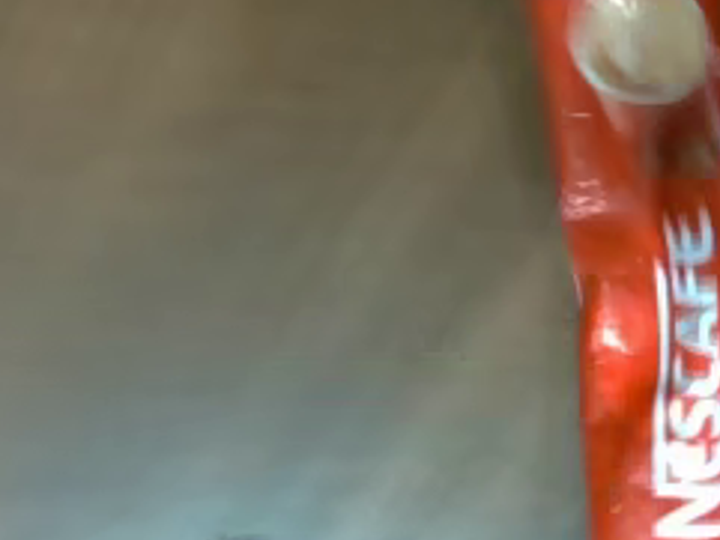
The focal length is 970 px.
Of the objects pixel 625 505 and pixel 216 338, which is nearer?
pixel 625 505

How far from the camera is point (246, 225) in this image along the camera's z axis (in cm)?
17.4

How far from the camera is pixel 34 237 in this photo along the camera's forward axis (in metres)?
0.186

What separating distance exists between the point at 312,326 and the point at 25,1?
0.259 ft

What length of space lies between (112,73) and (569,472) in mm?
107

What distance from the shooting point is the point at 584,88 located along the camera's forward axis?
0.134m

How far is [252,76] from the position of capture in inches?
6.68

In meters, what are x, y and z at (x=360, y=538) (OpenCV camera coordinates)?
(0.000, 0.048, 0.175)

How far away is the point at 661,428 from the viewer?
0.135m

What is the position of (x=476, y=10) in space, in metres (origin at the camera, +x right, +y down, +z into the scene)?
(0.019, -0.043, 0.157)

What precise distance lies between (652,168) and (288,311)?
71 millimetres

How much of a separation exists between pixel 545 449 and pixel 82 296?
0.291ft

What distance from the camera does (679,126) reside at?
0.431ft

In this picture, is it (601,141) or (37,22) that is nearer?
(601,141)

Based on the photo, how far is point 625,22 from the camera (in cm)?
13.1

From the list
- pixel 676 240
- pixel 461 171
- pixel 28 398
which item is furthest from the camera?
pixel 28 398

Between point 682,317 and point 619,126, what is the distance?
28mm

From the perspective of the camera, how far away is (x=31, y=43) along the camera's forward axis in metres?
0.181

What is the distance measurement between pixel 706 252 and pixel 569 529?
2.26 inches

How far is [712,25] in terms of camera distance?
0.430 feet

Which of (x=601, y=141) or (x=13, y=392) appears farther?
(x=13, y=392)

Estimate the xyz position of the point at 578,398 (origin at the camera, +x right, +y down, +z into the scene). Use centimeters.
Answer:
(3.7, 2.2, 16.0)

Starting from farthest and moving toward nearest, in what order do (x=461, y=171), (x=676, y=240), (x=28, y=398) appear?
(x=28, y=398) > (x=461, y=171) > (x=676, y=240)
